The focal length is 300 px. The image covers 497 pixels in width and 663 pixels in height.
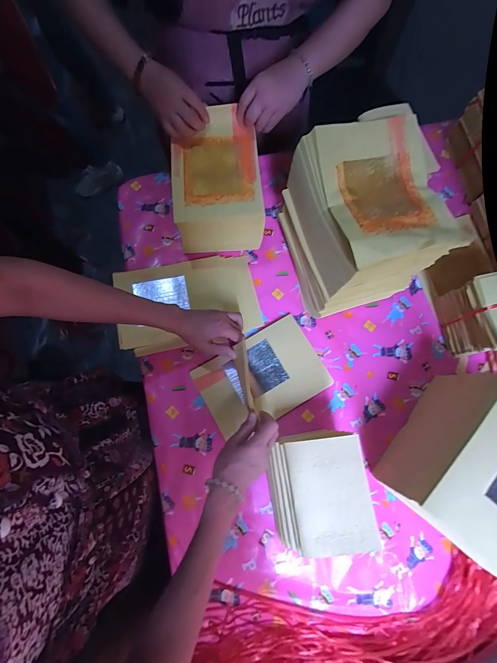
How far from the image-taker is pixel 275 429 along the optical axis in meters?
0.473

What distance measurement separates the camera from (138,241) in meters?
0.647

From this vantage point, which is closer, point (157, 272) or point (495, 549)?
point (495, 549)

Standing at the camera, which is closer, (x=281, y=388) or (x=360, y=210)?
(x=360, y=210)

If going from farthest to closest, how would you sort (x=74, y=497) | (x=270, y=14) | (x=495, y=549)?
(x=270, y=14) > (x=495, y=549) > (x=74, y=497)

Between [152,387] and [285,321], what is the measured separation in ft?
0.957

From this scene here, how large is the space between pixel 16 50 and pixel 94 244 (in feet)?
2.787

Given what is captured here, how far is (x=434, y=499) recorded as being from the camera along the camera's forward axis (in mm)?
400

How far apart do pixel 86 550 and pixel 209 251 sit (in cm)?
51.7

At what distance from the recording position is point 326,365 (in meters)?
0.609

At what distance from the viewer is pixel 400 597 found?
1.719ft

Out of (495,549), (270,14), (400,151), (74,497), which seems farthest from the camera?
(270,14)

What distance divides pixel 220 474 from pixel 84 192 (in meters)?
1.688

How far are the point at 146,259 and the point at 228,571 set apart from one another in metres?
0.603

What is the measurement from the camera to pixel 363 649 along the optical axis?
0.489 meters

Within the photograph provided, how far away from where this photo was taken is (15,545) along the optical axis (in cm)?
22.7

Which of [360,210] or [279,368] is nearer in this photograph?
[360,210]

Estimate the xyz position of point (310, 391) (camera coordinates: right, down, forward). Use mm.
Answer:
(119, 115, 584)

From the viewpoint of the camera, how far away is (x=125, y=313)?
0.442 m

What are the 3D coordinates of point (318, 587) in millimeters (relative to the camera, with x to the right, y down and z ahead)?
(119, 433, 516)

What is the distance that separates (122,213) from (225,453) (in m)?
0.545

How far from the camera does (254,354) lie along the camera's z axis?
0.600 m

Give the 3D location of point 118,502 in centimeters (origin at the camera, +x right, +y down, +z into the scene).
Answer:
(-17.7, 23.3, 41.6)
